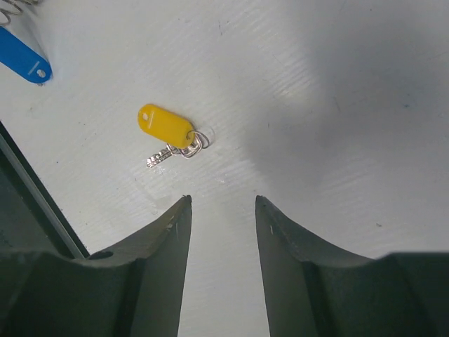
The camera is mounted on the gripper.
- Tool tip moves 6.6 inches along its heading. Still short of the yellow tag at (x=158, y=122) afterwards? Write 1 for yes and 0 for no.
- 0
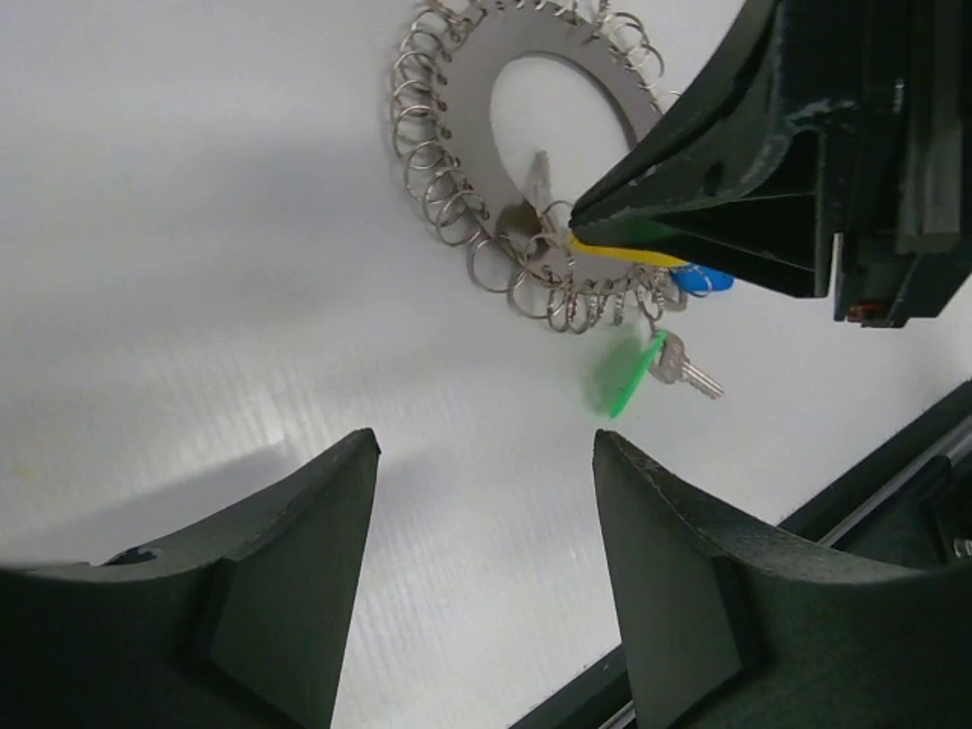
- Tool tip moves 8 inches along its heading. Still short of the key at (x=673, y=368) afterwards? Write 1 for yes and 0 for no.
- 0
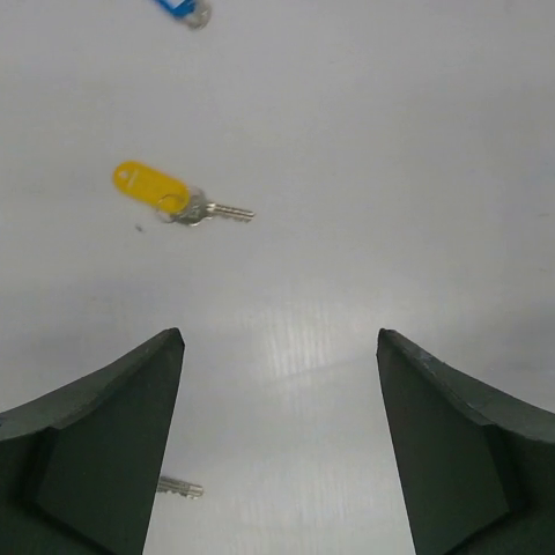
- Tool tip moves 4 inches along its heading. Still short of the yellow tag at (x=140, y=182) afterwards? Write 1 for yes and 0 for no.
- 1
